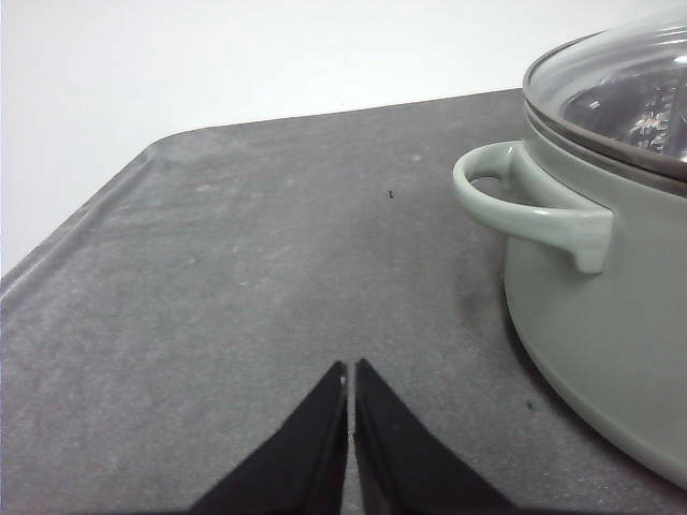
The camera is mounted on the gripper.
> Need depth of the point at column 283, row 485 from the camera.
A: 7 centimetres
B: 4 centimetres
A: 7 centimetres
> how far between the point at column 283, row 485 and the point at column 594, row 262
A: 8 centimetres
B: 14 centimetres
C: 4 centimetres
B: 14 centimetres
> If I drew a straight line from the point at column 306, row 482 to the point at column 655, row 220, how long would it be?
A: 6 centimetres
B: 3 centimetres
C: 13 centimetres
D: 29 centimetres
C: 13 centimetres
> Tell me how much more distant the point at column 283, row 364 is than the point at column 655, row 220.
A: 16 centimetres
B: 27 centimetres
A: 16 centimetres
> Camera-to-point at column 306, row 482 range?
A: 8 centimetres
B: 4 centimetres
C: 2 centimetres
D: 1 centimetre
A: 8 centimetres
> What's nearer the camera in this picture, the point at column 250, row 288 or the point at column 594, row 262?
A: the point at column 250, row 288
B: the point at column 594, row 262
B: the point at column 594, row 262
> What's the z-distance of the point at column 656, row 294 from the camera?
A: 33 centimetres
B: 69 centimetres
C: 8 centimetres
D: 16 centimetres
D: 16 centimetres
